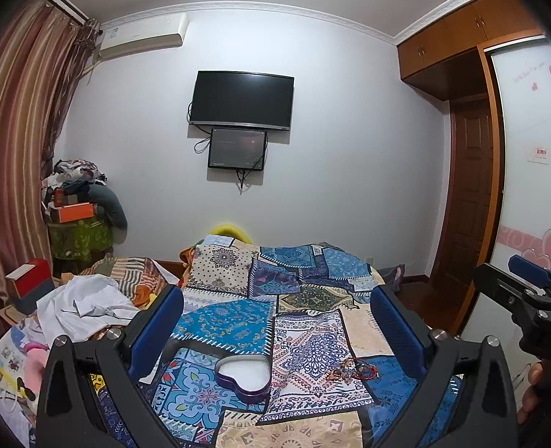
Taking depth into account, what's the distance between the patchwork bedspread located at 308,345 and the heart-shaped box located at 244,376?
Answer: Somewhere around 0.15 meters.
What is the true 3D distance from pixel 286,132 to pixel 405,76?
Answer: Best guess: 1.35 meters.
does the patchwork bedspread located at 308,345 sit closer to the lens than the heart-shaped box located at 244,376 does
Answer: no
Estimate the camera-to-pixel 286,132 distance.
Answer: 1.57 meters, roughly.
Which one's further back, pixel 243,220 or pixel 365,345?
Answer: Pixel 243,220, by depth.
